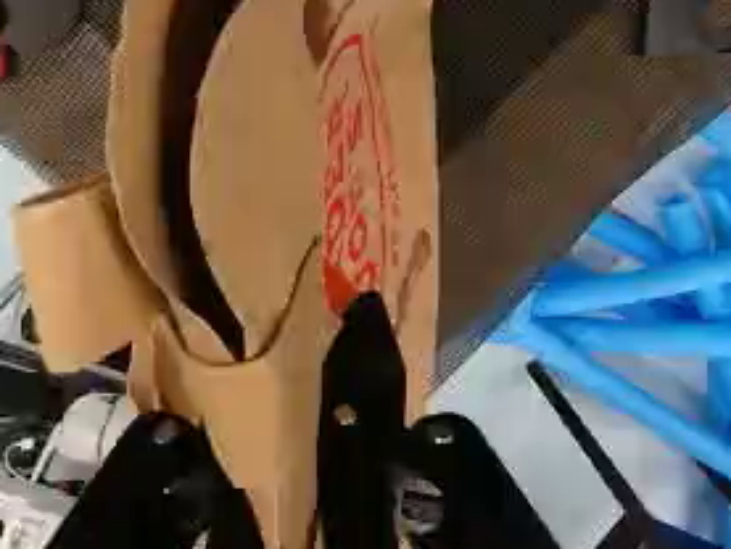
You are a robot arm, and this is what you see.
In this picture, how far from the camera is the spot at pixel (676,236)? Answer: about 1164 mm
How far is the spot at pixel (14,167) from me, looking through this camera? Answer: about 1070 mm
What is the depth value of the spot at pixel (444,452)? Answer: about 129 mm
Pick the farther one: the spot at pixel (705,225) or the spot at pixel (684,376). Answer: the spot at pixel (684,376)
Range to the spot at pixel (468,286)? Answer: about 549 mm
how far away is the spot at pixel (724,296) from the camera in this shot Answer: about 1200 mm
Please compute the straight-line distance between the spot at pixel (468,286) and the spot at pixel (444,452). Answer: about 427 mm
dist the spot at pixel (676,236) to the spot at pixel (724,296)? Answer: about 141 mm
